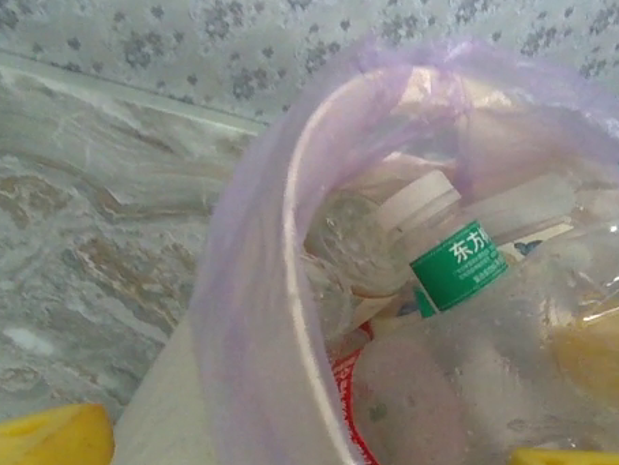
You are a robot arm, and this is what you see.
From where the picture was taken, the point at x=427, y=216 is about 9.7 in away.
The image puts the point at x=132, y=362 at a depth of 16.0 in.
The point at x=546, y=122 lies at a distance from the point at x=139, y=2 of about 15.7 in.
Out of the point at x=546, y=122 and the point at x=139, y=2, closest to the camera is the point at x=546, y=122.
